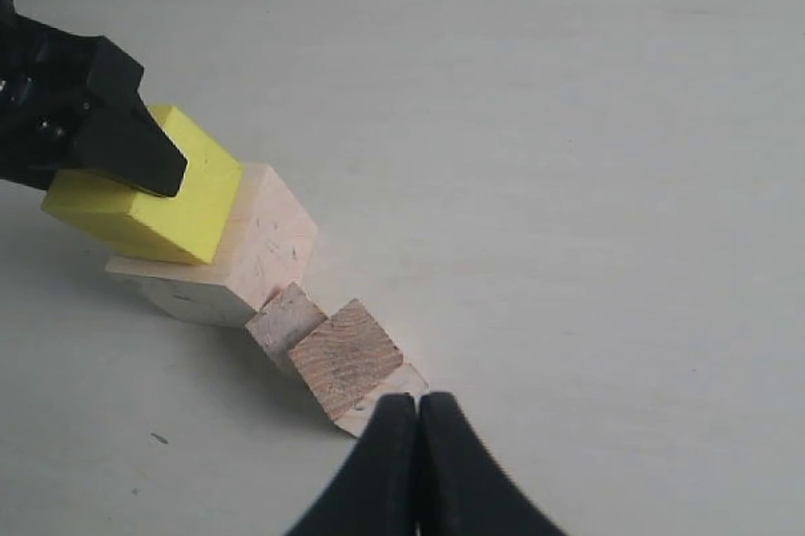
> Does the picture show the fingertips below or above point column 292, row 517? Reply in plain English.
The fingertips appear above point column 292, row 517 in the picture.
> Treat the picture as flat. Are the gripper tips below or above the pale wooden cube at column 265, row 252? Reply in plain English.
In the picture, the gripper tips are below the pale wooden cube at column 265, row 252.
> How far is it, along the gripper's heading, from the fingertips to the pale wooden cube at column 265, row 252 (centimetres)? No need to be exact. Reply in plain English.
The remaining forward travel before the fingers are even with the pale wooden cube at column 265, row 252 is 26 centimetres.
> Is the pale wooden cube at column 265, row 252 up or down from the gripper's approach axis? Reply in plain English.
For pointing at the pale wooden cube at column 265, row 252, the required vertical shift in gripper coordinates is down.
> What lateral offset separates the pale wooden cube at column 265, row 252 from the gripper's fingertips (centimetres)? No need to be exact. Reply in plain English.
I need to move sideways to line up with the pale wooden cube at column 265, row 252, and the move is 8 centimetres to the left.
